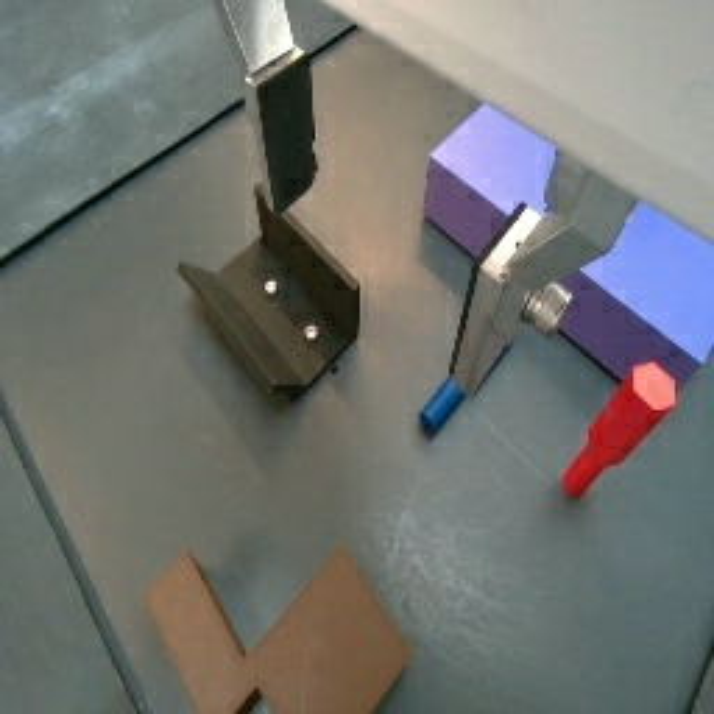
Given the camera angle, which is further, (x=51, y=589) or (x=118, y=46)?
(x=118, y=46)

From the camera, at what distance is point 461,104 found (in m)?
0.495

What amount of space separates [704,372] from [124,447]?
0.452m

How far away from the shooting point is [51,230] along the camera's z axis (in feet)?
1.348

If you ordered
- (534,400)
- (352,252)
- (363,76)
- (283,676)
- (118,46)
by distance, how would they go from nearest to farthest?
(283,676)
(534,400)
(352,252)
(118,46)
(363,76)

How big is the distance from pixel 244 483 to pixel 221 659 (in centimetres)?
9.2

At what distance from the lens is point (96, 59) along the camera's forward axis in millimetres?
419

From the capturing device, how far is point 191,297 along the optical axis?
37.8 centimetres

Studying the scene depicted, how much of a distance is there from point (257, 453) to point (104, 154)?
11.28 inches

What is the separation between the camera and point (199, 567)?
270 millimetres

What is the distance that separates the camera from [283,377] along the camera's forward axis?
1.026ft

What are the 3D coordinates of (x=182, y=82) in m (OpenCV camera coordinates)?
(-0.176, -0.218, 0.456)

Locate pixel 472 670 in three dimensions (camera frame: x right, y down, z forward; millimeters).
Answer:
(74, 141, 257)

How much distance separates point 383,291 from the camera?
0.380 metres

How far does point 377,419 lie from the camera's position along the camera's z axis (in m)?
0.327

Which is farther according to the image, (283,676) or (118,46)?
(118,46)

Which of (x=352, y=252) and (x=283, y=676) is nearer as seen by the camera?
(x=283, y=676)

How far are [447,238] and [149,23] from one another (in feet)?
1.132

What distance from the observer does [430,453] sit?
31.6 centimetres

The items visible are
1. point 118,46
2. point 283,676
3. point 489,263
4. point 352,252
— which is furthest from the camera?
point 118,46

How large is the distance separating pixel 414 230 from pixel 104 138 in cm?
31.0

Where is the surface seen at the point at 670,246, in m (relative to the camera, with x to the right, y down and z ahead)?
(0.245, -0.063, 0.328)

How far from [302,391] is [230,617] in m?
0.127
